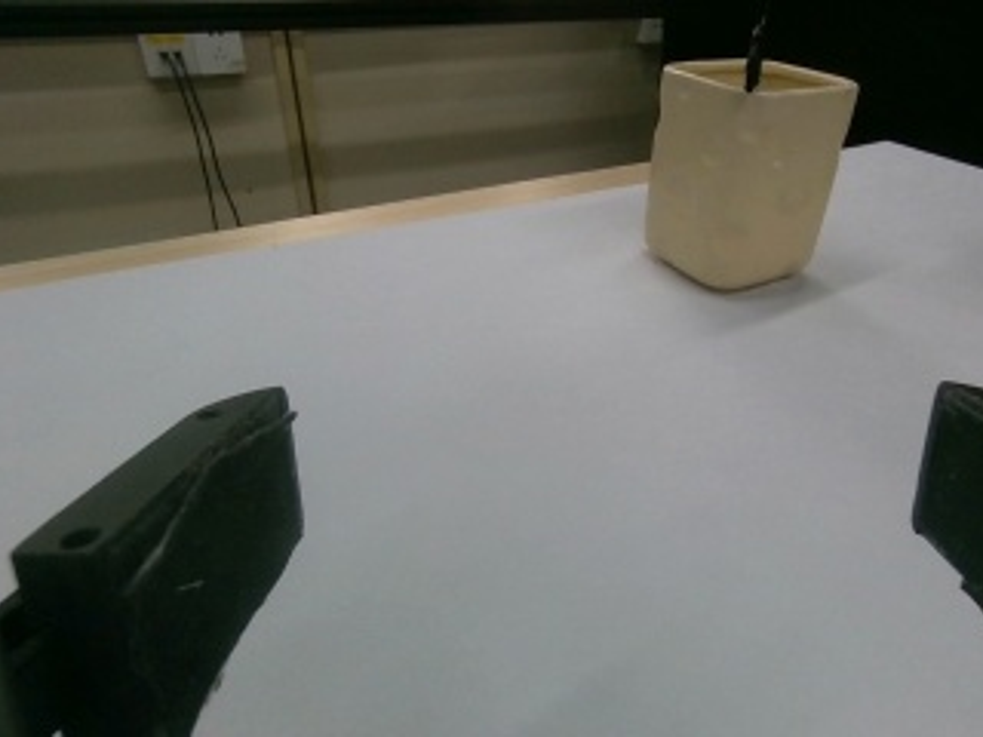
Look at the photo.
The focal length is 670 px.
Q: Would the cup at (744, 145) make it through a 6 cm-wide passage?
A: No.
